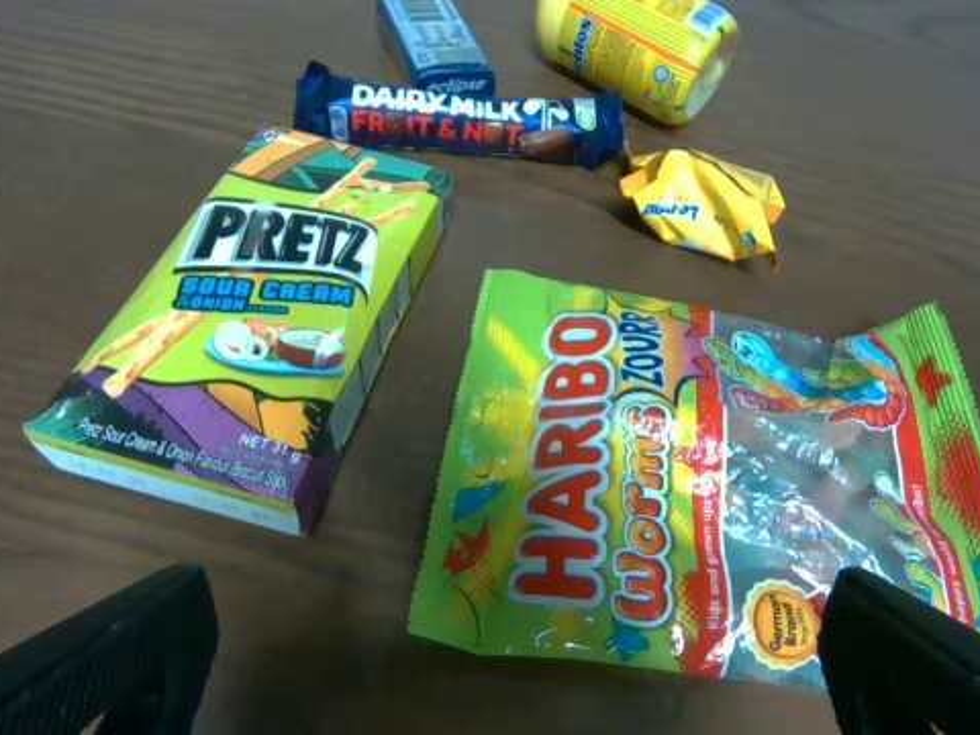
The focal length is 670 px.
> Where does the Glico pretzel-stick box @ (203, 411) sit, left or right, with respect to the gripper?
left
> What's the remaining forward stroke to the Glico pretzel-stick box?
9.0 cm
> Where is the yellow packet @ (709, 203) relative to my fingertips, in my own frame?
8.2 cm to the right, then 1.3 cm up, then 20.8 cm forward
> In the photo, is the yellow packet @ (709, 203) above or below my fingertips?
above
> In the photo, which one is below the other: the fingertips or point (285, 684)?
point (285, 684)
